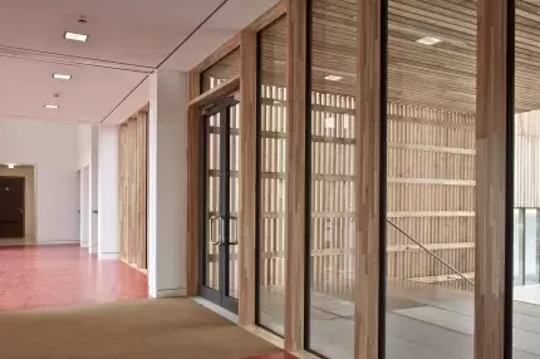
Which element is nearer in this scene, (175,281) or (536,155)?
(536,155)

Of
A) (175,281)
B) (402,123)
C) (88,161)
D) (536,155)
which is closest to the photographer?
(536,155)

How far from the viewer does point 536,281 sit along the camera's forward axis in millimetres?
3944

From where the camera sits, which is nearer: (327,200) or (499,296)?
(499,296)

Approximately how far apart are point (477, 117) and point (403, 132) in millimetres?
1483

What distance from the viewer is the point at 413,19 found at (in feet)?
14.3

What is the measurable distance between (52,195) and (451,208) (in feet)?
52.5

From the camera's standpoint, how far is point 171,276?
24.5 ft

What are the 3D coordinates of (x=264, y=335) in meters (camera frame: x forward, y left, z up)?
(5.26, 0.05, -1.56)

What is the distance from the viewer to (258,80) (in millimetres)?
5634

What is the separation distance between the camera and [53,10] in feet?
17.7

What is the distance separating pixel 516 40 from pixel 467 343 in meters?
2.89

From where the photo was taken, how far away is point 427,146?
4.55m

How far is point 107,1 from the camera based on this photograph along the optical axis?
202 inches

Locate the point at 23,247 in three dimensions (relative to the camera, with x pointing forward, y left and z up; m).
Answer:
(15.52, 6.91, -1.94)

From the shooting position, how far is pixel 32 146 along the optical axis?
1771 cm

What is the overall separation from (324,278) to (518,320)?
192 centimetres

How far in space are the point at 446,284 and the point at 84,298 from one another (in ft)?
16.3

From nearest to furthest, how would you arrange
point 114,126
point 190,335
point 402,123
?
point 402,123 < point 190,335 < point 114,126

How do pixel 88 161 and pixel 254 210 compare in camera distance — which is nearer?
pixel 254 210

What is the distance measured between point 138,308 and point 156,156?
6.82ft

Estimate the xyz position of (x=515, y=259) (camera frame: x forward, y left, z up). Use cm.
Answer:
(284, -136, -44)

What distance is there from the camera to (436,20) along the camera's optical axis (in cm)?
433
